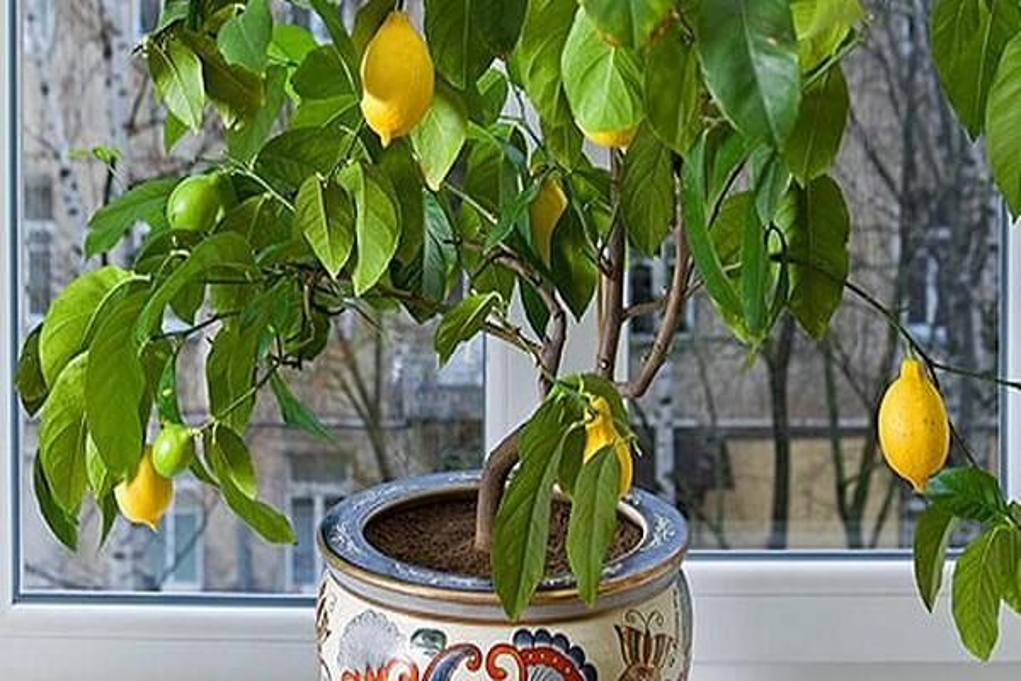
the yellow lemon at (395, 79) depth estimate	1500 mm
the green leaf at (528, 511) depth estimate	1577 mm
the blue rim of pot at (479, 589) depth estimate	1706 mm
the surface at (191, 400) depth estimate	2253 mm
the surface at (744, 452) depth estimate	2244 mm
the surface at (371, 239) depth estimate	1581 mm
